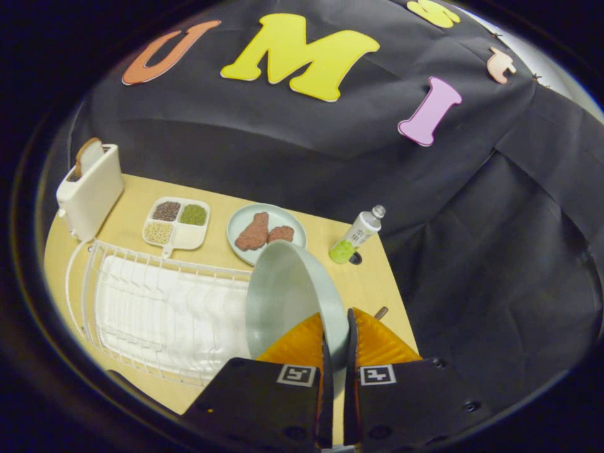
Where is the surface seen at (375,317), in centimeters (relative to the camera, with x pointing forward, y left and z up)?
(28.4, -11.5, -17.2)

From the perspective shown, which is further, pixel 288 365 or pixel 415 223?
pixel 415 223

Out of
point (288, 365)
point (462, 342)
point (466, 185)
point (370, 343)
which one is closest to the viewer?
point (288, 365)

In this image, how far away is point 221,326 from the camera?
311 mm

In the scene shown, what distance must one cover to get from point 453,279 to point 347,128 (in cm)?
78.9

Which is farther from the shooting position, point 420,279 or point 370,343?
point 420,279

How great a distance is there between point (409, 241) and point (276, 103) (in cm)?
92.0

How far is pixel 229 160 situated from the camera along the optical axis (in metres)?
0.573

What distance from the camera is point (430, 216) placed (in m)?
0.821

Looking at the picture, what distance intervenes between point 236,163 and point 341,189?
37.1 cm

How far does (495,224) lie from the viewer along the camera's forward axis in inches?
20.15

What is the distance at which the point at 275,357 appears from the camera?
8.3 centimetres

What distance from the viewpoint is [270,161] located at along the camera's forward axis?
0.594 m

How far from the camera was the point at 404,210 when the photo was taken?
788 mm

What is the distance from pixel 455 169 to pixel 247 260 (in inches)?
32.77

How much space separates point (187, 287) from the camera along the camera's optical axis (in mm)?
339

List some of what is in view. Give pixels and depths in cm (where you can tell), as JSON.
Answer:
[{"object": "counter", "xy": [373, 283], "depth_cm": 51.2}, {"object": "pale plate", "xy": [285, 296], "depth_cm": 22.5}, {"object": "white wire dish rack", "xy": [153, 308]}]

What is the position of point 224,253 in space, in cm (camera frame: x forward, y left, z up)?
(44.2, 18.1, -7.0)
